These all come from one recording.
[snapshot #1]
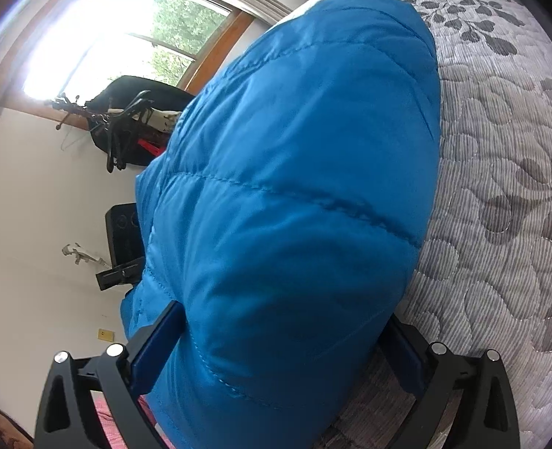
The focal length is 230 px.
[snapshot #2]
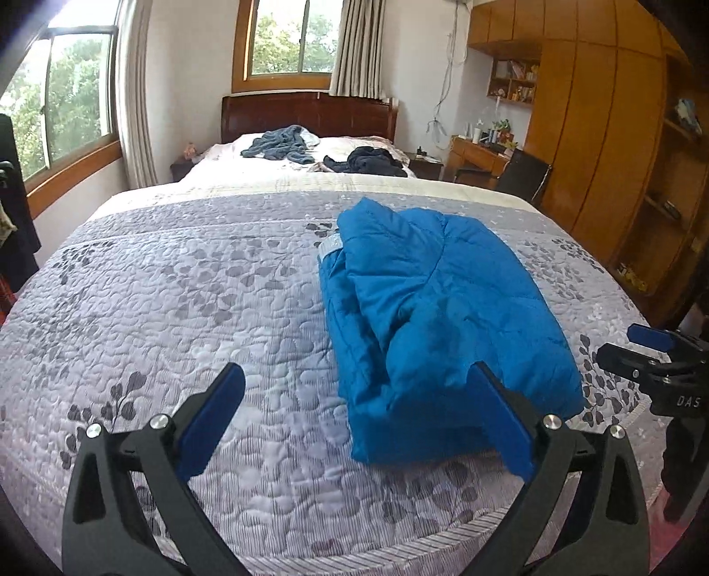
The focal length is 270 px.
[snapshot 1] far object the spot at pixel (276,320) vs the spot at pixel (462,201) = the spot at pixel (462,201)
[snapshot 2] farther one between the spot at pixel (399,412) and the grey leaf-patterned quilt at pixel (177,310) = the grey leaf-patterned quilt at pixel (177,310)
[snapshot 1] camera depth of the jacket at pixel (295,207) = 2.4 inches
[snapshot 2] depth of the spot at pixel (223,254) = 15.9 inches
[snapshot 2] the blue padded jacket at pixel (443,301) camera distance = 7.2 inches
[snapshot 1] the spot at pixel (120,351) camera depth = 2.4 inches
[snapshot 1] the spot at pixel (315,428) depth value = 3.1 inches
